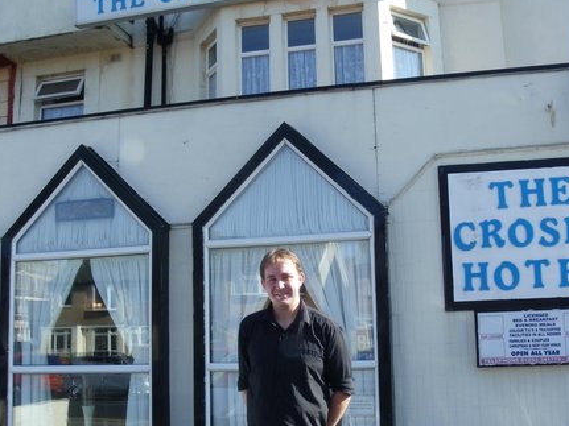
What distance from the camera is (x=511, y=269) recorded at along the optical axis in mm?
5477

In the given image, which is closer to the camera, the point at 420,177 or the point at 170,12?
the point at 420,177

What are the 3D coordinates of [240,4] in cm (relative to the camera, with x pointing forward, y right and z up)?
(931, -60, 293)

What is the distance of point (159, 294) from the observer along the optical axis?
617cm

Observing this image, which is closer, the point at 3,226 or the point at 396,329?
the point at 396,329

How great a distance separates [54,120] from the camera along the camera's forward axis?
689 centimetres

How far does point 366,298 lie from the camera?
576 cm

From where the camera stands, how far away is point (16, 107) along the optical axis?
1116 cm

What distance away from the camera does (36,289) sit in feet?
22.0

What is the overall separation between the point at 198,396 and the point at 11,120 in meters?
7.13

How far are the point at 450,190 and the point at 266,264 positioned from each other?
285 cm

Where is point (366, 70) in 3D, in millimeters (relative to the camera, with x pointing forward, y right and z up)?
(8686, 1095, 1893)

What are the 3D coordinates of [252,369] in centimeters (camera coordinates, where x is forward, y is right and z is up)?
(333, -16, -80)

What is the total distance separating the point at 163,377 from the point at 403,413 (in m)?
2.19

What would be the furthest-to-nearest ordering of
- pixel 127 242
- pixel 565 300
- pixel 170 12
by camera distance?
1. pixel 170 12
2. pixel 127 242
3. pixel 565 300

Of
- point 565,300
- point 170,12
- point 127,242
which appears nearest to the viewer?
point 565,300

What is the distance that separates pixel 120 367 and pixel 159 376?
1.49ft

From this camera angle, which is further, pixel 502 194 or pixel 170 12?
pixel 170 12

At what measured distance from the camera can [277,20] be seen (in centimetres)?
919

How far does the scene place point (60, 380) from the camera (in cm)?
650

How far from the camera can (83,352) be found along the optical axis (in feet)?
21.2

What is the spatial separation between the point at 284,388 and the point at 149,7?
24.9ft

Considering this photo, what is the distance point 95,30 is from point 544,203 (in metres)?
7.47
